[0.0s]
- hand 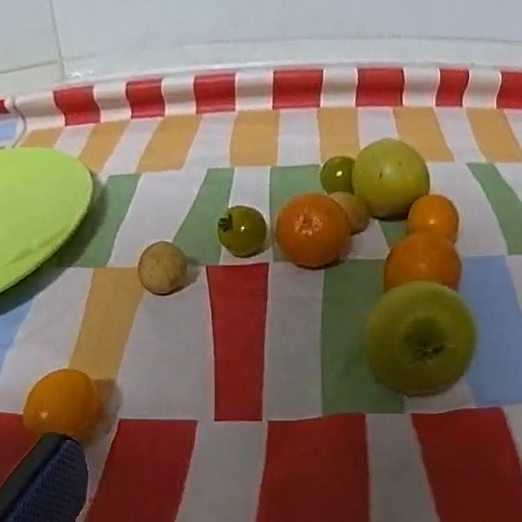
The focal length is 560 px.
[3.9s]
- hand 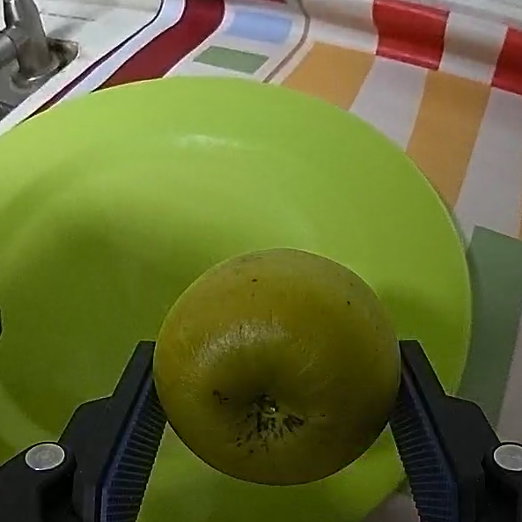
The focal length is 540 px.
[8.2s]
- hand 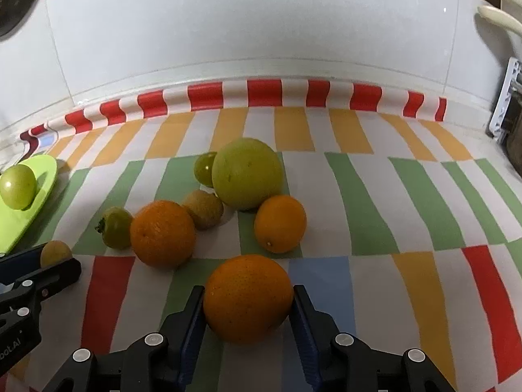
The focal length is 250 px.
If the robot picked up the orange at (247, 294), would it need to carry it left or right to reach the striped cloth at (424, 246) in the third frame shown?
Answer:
right
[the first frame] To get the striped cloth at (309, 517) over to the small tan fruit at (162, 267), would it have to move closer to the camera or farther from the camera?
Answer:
farther
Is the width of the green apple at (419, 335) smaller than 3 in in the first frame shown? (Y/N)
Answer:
Y
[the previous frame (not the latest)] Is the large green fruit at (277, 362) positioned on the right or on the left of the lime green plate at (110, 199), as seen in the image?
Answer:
right
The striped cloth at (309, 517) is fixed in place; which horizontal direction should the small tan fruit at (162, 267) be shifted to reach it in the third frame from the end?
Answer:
right
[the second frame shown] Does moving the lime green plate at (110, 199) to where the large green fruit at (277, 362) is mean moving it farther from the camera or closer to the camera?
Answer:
closer
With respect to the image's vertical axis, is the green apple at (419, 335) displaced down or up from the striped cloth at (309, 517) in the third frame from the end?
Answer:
up
